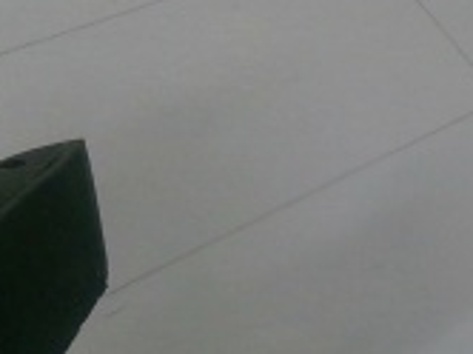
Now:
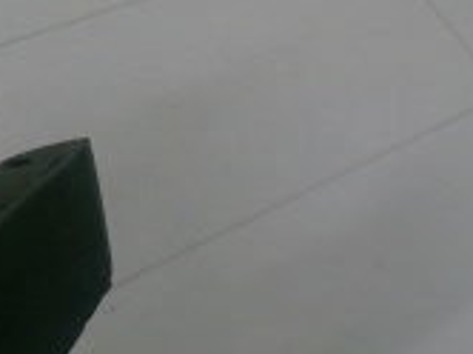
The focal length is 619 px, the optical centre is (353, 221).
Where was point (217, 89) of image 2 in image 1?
[215, 96]
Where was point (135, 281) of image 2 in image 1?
[133, 286]
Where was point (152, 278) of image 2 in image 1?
[150, 282]
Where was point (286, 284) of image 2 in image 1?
[284, 287]
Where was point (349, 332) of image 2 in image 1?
[346, 335]
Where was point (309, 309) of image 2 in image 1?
[307, 312]
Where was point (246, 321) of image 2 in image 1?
[244, 324]
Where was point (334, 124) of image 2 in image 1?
[331, 129]
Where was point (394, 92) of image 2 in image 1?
[391, 97]
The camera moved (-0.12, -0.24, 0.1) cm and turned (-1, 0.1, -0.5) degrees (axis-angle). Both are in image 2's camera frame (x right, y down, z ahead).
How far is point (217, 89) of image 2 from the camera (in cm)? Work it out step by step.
Same point in image 1: (215, 96)
Lens distortion: small
Without the rotation = (215, 96) rotated by (1, -0.1, 0.5) degrees = (214, 83)
Shift in y = 83 - 89 = -6 px, too small to triangulate
Depth ~ 20.4 cm
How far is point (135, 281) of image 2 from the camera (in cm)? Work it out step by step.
Same point in image 1: (133, 286)
Lens distortion: small
Without the rotation = (133, 286) rotated by (1, -0.1, 0.5) degrees = (132, 273)
Shift in y = 273 - 281 = -8 px, too small to triangulate
Depth ~ 17.1 cm
